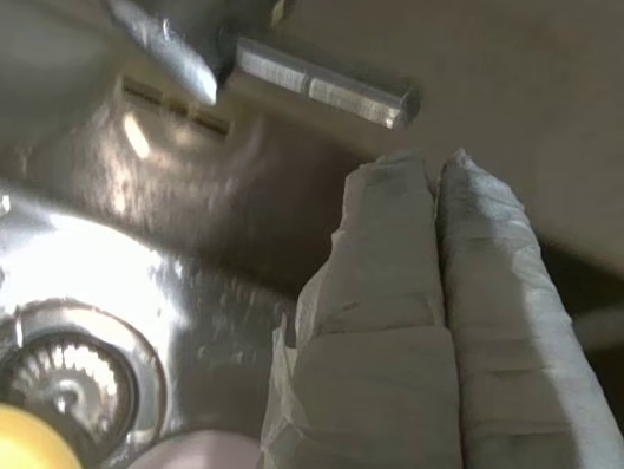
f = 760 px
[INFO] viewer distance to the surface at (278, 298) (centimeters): 52.4
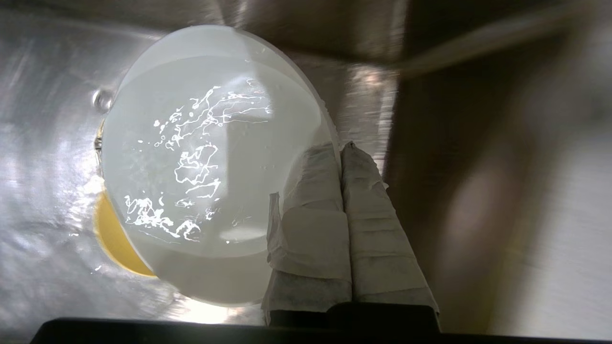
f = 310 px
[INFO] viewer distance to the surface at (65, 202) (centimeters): 34.6
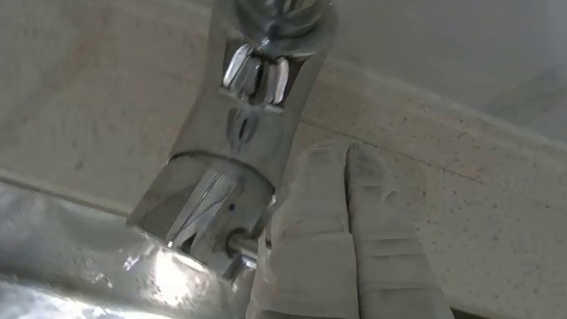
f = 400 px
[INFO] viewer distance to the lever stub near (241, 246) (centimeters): 14.4
